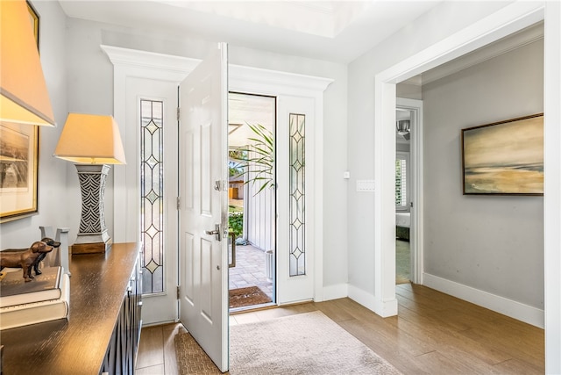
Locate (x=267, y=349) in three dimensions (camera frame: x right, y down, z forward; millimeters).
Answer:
(-95, 1203, 2375)

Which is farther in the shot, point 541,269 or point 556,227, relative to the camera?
point 541,269

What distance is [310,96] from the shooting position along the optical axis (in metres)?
3.31

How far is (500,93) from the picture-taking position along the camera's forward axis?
10.2ft

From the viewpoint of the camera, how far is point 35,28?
1.75 meters

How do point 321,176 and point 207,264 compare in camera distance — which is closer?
point 207,264

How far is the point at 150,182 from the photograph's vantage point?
2734 mm

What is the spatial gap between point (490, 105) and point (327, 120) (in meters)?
1.63

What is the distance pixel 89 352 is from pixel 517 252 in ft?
11.3

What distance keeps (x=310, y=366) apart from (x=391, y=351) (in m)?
0.64

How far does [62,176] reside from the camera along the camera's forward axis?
2.39 m

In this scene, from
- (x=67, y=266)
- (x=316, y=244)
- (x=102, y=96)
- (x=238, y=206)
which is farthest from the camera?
(x=238, y=206)

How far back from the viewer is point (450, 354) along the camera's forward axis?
90.4 inches

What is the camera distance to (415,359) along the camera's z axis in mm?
2229

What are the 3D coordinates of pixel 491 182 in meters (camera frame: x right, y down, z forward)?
(2.08, -0.05, 3.14)

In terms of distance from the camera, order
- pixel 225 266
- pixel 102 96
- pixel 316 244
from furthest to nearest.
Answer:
pixel 316 244
pixel 102 96
pixel 225 266

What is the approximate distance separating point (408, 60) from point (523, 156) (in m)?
1.39

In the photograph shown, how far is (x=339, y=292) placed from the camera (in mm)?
3447

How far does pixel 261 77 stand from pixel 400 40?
128 centimetres

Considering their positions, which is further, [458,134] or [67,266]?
[458,134]

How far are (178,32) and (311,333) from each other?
2.79 meters

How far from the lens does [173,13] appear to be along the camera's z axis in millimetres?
2469

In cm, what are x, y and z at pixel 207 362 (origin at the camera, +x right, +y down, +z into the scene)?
(-50, 120, 219)
